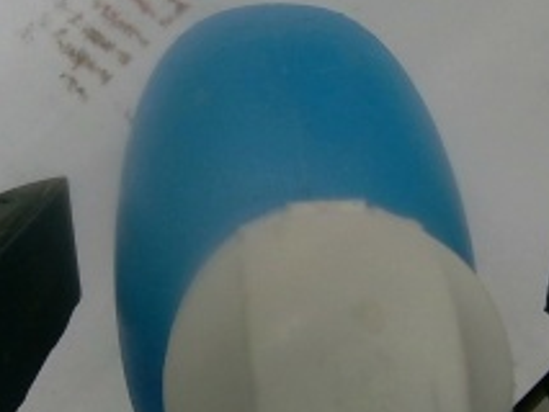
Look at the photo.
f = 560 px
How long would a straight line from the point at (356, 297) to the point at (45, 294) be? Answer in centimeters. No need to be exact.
6
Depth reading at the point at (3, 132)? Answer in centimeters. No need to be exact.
23
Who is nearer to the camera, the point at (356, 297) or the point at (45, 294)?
point at (356, 297)
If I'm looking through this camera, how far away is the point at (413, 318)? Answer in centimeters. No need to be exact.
5
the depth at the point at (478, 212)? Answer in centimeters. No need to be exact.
25
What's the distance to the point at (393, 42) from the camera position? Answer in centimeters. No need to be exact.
24
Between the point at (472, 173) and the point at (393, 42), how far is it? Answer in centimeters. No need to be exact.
7
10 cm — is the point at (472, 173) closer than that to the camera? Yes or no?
no
